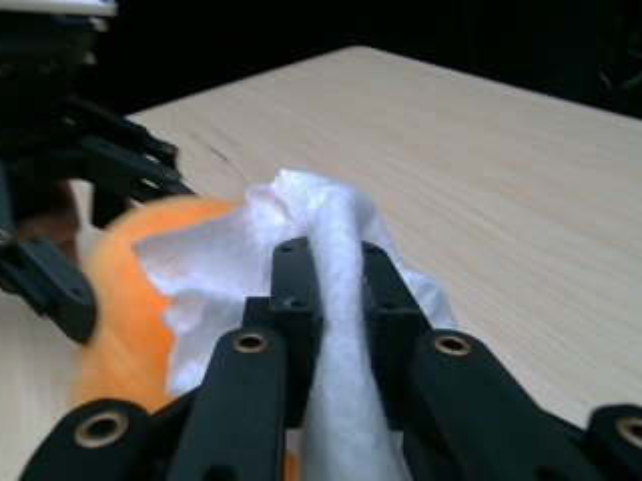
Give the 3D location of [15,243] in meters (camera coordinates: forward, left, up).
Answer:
(0.142, 0.106, -0.001)

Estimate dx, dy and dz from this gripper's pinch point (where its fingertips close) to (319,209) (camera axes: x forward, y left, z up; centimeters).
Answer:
(1.1, -0.1, 1.5)

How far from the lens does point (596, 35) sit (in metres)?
1.468

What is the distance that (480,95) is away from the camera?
0.512 metres

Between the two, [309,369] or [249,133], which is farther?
[249,133]

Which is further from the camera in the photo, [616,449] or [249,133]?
[249,133]

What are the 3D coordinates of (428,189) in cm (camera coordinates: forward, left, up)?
(36.8, -8.7, 4.2)

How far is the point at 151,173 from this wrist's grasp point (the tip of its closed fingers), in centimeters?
12.0

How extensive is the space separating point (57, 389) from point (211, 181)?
221 mm

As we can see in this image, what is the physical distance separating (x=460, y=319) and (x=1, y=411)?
0.850 feet

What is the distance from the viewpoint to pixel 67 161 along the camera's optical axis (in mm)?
193

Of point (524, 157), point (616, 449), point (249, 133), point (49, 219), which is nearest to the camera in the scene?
point (616, 449)

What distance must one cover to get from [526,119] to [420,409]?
461mm

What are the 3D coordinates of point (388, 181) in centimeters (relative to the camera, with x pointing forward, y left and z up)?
(38.0, -5.7, 5.1)

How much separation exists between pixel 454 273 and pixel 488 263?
0.081 feet

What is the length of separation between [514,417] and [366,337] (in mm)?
32

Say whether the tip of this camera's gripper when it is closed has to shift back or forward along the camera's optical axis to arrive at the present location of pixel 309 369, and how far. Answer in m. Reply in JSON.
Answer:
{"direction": "back", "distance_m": 0.035}

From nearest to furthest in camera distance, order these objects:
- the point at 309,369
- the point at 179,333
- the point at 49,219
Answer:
the point at 309,369 < the point at 179,333 < the point at 49,219

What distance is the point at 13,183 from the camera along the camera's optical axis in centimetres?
17.6

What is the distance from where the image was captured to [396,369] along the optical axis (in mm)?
79

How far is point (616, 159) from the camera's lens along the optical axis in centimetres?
38.8

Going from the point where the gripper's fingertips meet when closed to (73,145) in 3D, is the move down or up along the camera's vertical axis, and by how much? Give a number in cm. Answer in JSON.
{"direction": "up", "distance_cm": 5.2}

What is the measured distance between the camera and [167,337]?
110 mm

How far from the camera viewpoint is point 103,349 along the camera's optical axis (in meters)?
0.111

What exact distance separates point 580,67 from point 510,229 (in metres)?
1.523

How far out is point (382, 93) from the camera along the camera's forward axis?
0.537 meters

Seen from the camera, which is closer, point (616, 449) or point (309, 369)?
point (616, 449)
